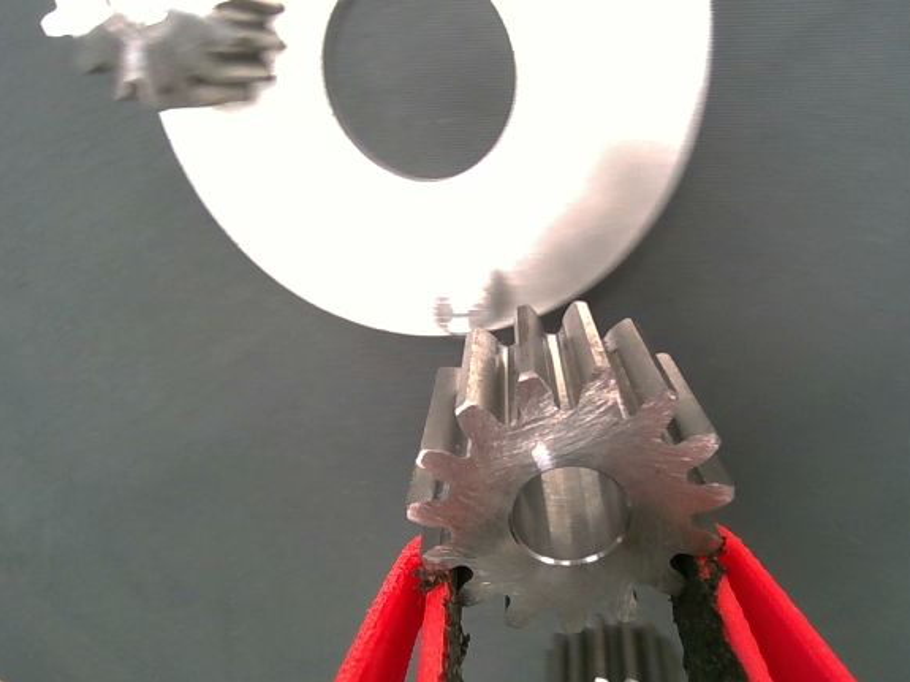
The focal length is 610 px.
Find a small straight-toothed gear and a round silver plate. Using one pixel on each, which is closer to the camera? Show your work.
Small straight-toothed gear: pixel (592, 497), depth ≈ 8.6 cm
Round silver plate: pixel (393, 252), depth ≈ 16.5 cm
Comparison: 8.6 < 16.5
Closer to the camera: small straight-toothed gear
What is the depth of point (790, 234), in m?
0.161
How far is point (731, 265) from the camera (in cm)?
16.5
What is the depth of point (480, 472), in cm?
7.3
